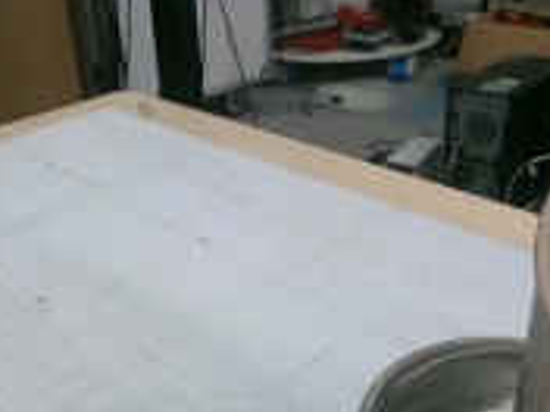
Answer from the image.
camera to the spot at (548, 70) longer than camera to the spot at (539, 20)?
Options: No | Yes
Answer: No
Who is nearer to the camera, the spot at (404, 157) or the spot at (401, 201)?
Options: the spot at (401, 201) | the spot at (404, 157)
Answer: the spot at (401, 201)
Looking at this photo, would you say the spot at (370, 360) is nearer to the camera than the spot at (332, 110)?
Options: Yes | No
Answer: Yes
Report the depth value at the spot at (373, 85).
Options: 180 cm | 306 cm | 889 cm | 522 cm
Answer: 306 cm
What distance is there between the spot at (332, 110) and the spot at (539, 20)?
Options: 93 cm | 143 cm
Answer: 93 cm
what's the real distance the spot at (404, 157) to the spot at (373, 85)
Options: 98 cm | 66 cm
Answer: 98 cm
